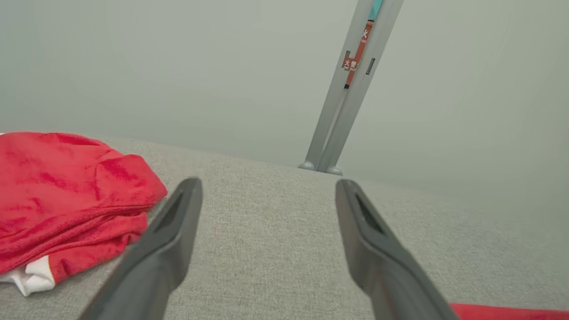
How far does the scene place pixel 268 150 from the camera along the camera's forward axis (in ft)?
2.52

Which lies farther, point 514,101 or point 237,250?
point 514,101

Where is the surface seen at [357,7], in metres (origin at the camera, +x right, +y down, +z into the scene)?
(0.137, -0.289, 0.652)

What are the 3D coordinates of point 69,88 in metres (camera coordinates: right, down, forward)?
(-0.442, -0.149, 0.648)

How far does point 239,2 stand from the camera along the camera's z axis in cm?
62.0

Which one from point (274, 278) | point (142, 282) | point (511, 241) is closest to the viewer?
point (142, 282)

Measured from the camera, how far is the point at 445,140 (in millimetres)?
811

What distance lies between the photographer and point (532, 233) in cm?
48.7

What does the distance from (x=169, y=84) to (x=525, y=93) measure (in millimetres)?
778

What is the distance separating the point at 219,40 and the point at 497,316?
59.6cm

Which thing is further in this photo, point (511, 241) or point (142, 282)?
point (511, 241)

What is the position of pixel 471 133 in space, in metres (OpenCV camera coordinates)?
(0.431, -0.062, 0.811)

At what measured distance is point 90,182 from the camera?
26.8 cm

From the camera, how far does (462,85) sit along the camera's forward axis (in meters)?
0.75

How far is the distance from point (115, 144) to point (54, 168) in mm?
127

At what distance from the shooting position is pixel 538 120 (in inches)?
32.18

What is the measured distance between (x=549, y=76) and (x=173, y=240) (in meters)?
0.94

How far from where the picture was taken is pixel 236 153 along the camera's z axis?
763 millimetres

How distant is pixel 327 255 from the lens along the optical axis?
0.30 metres

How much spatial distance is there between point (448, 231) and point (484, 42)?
49.4 cm

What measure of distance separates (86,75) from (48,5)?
13.8 cm

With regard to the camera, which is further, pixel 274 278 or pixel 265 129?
pixel 265 129

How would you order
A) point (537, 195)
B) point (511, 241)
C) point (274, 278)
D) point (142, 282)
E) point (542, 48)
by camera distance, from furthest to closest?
point (537, 195)
point (542, 48)
point (511, 241)
point (274, 278)
point (142, 282)
